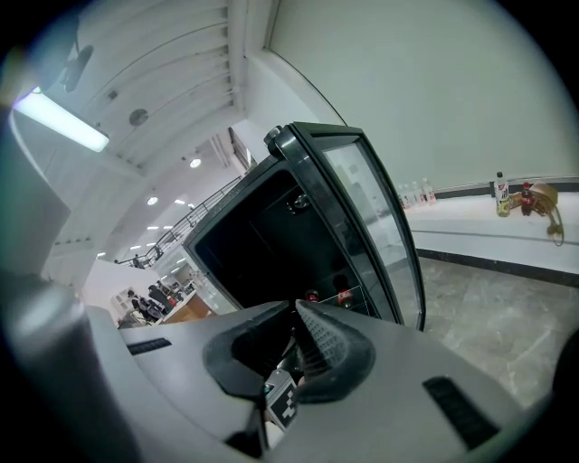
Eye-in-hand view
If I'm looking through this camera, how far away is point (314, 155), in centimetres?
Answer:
17.9 cm
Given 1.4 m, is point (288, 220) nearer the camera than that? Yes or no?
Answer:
Yes
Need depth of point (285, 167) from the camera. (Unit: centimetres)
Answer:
24.1 cm
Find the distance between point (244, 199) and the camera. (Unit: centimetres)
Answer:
27.9 cm
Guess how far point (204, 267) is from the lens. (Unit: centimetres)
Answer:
35.9 cm
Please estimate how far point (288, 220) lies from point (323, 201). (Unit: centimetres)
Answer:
39.5 cm
